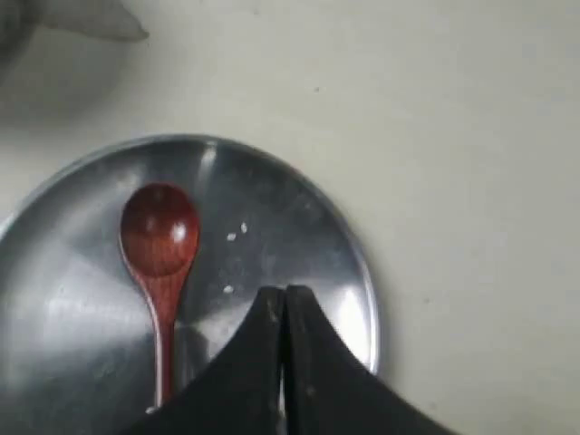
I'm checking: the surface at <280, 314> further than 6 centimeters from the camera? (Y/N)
Y
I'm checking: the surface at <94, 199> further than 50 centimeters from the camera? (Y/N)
N
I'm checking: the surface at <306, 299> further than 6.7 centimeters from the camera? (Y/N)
Y
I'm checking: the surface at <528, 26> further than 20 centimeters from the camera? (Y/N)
Y
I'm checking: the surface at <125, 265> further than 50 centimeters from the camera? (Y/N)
N
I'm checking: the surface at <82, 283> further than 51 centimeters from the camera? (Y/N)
N
